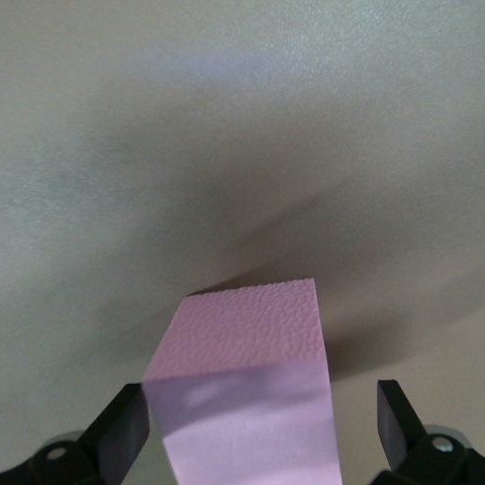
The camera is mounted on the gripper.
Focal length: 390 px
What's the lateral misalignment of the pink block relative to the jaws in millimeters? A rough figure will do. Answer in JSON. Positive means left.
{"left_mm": 6}

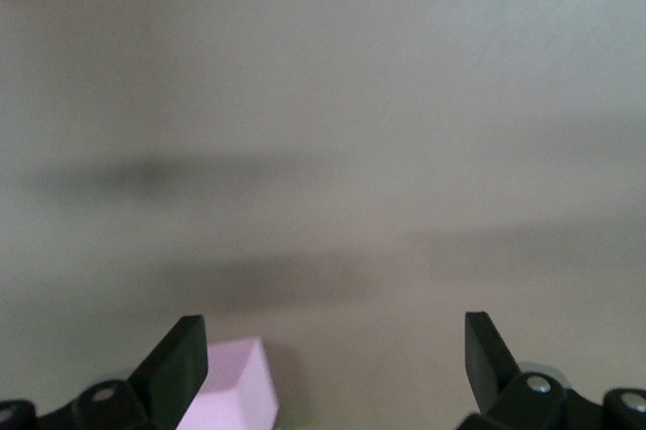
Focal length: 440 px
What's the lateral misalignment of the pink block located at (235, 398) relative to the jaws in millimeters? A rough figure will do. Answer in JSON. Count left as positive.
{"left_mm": 62}

